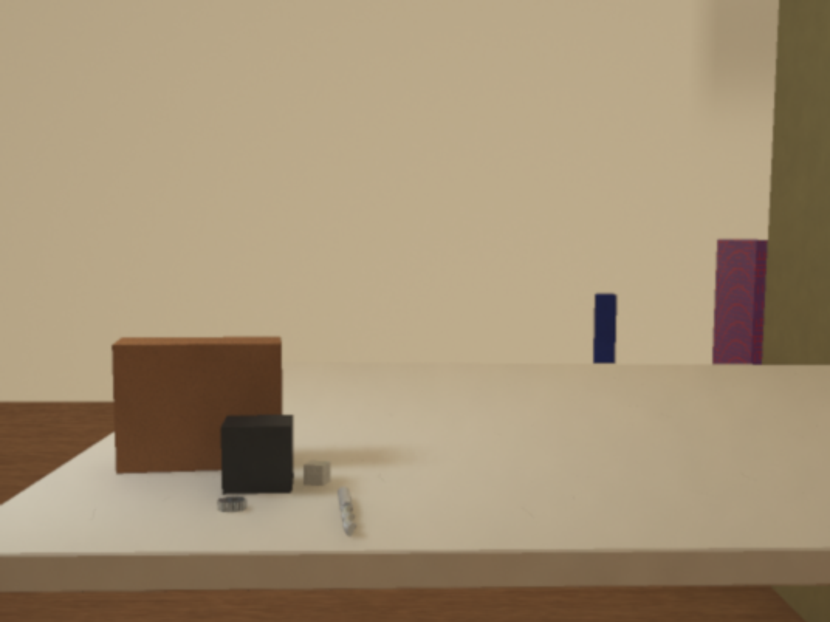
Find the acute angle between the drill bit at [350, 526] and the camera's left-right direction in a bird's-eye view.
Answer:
84 degrees
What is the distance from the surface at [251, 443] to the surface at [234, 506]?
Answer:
7.5 centimeters
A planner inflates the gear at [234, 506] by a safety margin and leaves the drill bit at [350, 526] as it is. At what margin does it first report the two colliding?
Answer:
7.7 centimeters
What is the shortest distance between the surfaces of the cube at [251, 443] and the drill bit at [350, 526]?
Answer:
4.7 centimeters
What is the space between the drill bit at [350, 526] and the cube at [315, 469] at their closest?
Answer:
5.0 centimeters
